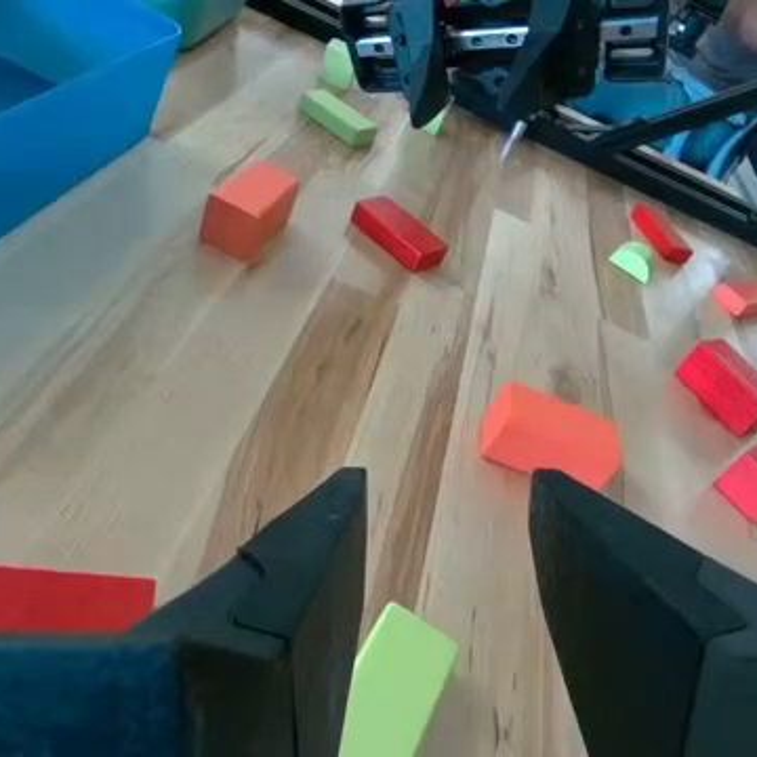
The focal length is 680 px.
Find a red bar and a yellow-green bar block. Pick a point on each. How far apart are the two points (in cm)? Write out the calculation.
Red bar: at (381, 219), depth ≈ 43.7 cm
Yellow-green bar block: at (633, 259), depth ≈ 56.4 cm
Offset across the image ≈ 20.6 cm
Depth offset = 56.4 - 43.7 = 12.7 cm
Straight-line distance = √(offset across the image² + depth offset²) = √(20.6² + 12.7²) = 24.2 cm
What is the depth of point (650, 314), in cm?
52.0
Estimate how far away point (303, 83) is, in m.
0.597
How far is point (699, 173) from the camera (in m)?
0.781
